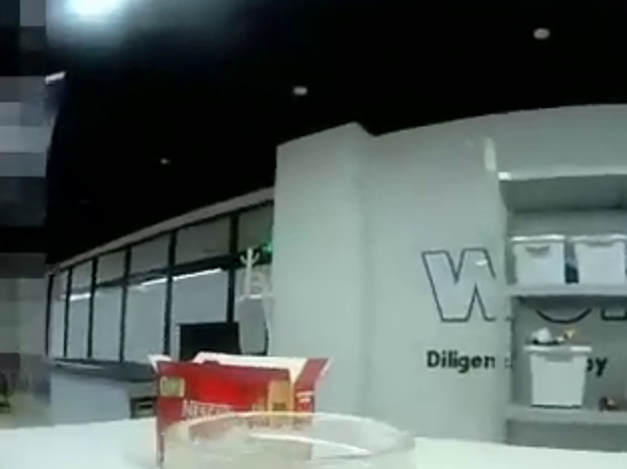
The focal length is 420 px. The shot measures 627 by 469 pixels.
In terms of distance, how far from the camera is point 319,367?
0.457 m

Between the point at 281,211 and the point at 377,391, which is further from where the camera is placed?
the point at 281,211

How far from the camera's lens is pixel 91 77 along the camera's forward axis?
2.452 m

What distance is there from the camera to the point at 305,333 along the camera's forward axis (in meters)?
2.765

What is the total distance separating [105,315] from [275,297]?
3220 millimetres

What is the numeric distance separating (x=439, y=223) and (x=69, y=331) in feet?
16.719

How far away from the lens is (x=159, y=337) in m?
4.517

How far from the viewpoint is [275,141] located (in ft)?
11.251

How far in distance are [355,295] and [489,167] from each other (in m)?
1.185

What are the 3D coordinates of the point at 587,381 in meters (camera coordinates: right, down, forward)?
(1.580, 0.719, 1.932)

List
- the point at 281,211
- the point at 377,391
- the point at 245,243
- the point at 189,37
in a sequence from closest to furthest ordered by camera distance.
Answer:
the point at 189,37, the point at 377,391, the point at 281,211, the point at 245,243

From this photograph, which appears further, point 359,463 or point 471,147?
point 471,147

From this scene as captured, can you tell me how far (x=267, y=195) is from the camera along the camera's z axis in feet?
13.558

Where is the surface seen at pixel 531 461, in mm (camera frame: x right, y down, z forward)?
(415, 388, 620)

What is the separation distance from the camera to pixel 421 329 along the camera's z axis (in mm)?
2593

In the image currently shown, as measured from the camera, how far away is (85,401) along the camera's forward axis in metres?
2.324

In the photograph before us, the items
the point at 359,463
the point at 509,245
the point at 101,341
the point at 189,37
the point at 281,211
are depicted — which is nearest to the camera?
the point at 359,463

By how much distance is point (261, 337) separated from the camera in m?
2.749

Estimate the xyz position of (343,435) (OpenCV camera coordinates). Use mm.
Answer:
(8, 48, 94)

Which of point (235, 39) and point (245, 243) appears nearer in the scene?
point (235, 39)

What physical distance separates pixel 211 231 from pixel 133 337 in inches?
65.53

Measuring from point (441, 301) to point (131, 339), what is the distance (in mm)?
3844

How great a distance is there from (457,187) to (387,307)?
3.084 feet
